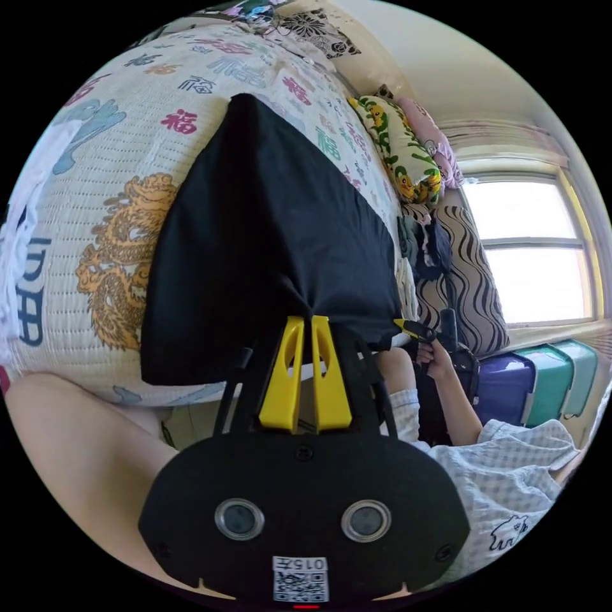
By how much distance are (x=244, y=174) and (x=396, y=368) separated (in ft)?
2.094

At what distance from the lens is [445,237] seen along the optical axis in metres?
0.807

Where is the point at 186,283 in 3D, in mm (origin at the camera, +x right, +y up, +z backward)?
(-112, 26, -141)

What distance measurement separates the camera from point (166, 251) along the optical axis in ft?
0.400

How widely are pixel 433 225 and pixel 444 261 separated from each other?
0.686 ft

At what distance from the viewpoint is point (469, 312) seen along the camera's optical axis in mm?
880

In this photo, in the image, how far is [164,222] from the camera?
12.1 cm

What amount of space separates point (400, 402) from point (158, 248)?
0.587 metres

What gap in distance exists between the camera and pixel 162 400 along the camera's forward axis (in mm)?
132

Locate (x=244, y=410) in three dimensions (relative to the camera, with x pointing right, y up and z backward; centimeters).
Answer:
(-2.6, -3.9, -6.3)

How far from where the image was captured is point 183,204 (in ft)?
0.418

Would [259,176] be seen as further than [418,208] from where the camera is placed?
No

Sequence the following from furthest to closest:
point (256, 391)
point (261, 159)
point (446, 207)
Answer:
1. point (446, 207)
2. point (261, 159)
3. point (256, 391)

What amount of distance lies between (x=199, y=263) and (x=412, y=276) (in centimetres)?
82.1

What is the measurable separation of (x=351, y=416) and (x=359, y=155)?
832mm

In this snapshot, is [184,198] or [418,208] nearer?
[184,198]

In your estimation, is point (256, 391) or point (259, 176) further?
point (259, 176)

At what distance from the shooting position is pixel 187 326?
0.141m

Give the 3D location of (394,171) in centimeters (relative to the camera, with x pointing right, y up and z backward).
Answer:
(60.3, 97.6, -92.7)

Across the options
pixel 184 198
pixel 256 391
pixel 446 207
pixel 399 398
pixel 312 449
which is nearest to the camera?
pixel 312 449

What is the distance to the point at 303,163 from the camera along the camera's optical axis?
0.778 ft

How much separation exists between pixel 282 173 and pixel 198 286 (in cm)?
19.2

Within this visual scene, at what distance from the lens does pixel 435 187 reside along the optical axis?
3.040 ft
